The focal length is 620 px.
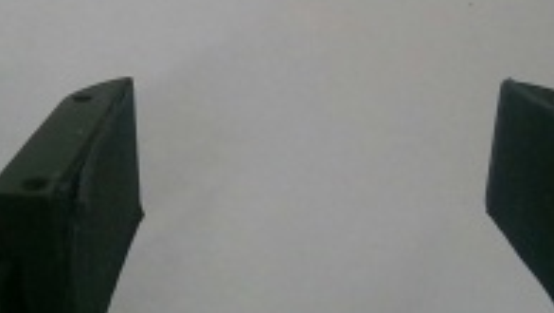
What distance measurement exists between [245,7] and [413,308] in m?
0.11

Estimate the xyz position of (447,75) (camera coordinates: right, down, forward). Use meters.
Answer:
(0.065, -0.031, 0.238)

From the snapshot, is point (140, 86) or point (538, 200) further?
point (140, 86)

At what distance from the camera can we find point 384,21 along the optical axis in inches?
9.27

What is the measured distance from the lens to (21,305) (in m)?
0.07

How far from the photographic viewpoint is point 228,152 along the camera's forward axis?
18.0 centimetres

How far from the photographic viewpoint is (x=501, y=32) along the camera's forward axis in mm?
267

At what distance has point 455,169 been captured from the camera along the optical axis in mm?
219

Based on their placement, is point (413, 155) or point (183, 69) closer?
point (183, 69)

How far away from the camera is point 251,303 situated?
165 mm

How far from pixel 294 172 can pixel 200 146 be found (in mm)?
30

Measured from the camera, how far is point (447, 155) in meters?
0.22

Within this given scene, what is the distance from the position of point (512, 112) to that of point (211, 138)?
0.10 m

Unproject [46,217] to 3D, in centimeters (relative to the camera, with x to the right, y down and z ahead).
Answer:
(-2.6, 0.7, 6.9)

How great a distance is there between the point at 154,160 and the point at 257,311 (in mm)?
49

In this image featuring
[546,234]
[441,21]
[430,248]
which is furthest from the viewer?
[441,21]

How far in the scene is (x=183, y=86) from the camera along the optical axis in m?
0.18

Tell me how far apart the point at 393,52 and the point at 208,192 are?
0.321 feet

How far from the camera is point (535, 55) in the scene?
270mm

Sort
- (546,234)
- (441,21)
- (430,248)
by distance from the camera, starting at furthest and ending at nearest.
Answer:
(441,21), (430,248), (546,234)

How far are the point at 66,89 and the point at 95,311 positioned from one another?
98 mm

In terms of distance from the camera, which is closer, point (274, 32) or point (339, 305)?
point (339, 305)

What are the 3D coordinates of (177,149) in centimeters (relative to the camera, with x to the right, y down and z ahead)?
(-2.8, -0.2, 17.4)
